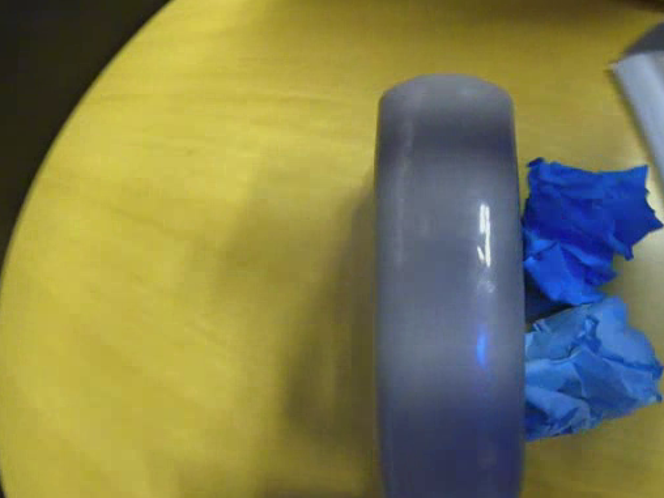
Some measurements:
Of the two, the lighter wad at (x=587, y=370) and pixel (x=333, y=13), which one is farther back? pixel (x=333, y=13)
